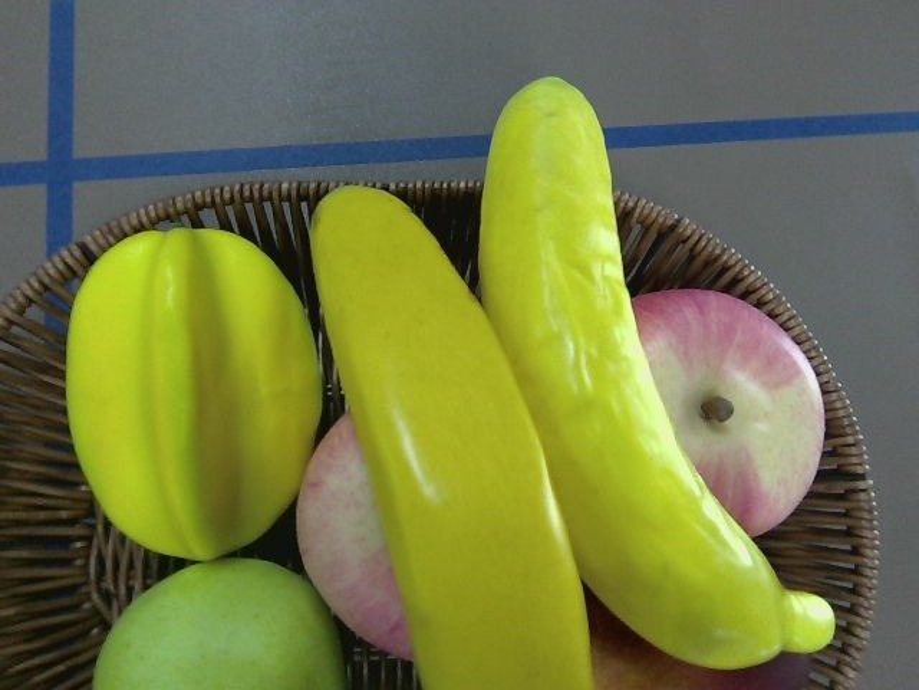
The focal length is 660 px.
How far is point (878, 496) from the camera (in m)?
0.28
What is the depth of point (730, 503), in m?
0.19
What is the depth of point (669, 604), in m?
0.16
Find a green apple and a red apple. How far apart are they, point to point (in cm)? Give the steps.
Green apple: at (227, 624), depth ≈ 18.6 cm
Red apple: at (738, 387), depth ≈ 19.3 cm
Difference in the image plane ≈ 16.1 cm
Depth difference = 19.3 - 18.6 = 0.7 cm
Total distance = √(difference in the image plane² + depth difference²) = √(16.1² + 0.7²) = 16.1 cm
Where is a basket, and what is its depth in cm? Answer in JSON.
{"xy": [72, 574], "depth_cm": 23.0}
